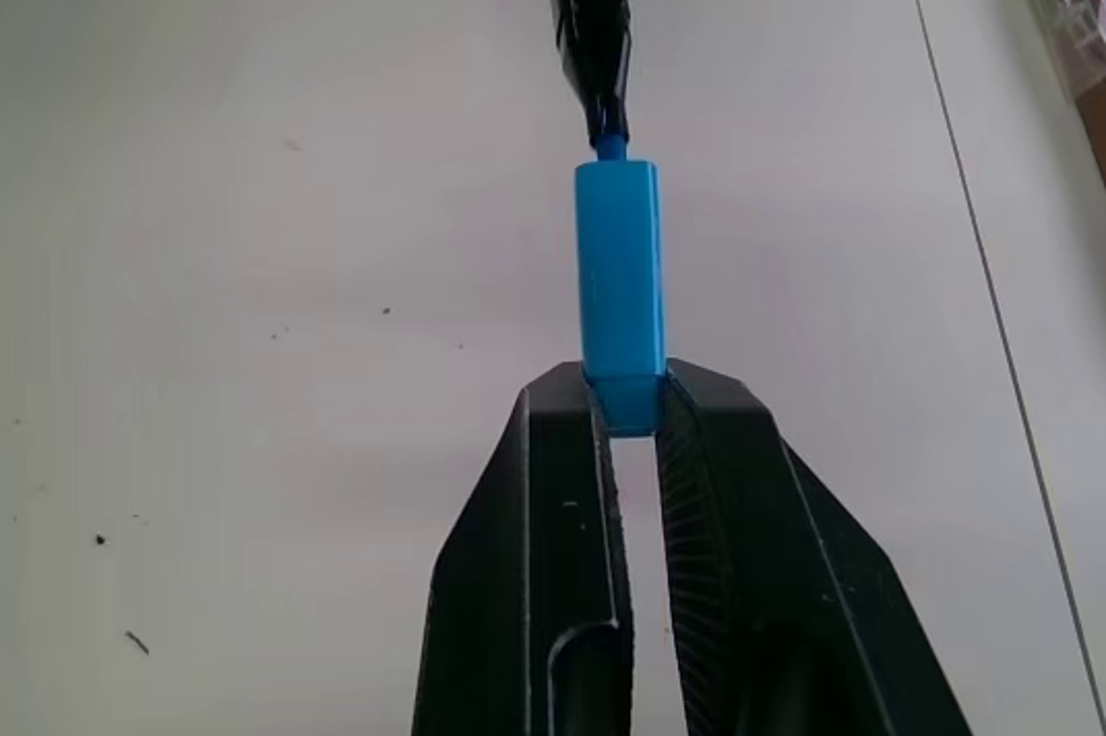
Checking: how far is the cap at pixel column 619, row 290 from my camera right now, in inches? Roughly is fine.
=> Roughly 4 inches from the viewpoint.
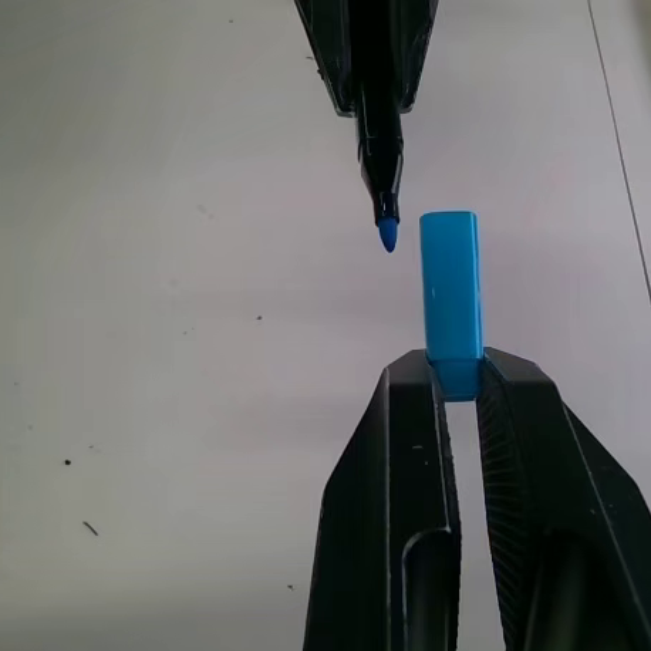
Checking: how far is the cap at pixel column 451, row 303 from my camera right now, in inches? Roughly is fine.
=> Roughly 4 inches from the viewpoint.
